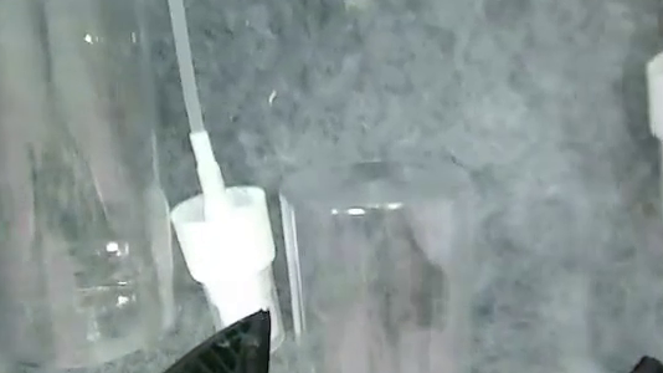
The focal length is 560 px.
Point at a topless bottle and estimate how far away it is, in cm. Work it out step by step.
Position in the image: (384, 316)
Edge pixels: (298, 361), (469, 342)
Apparent size = sqrt((469 - 298)**2 + (361 - 342)**2) = 172 px
Physical size ~ 5.1 cm
Depth = focal length * physical size / apparent size = 560 * 5.1 / 172 = 16.6 cm
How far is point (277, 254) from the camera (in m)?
0.15
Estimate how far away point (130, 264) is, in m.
0.16
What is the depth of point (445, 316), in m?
0.16
